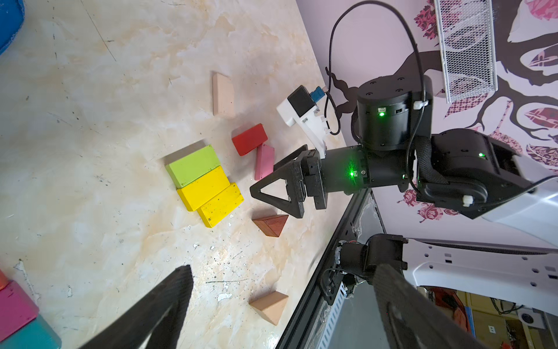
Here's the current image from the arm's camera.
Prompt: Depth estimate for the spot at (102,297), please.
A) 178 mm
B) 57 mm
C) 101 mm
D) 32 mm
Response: A)

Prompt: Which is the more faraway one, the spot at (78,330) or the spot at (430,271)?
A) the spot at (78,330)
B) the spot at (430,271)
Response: B)

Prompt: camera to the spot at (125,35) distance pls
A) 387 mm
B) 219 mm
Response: B)

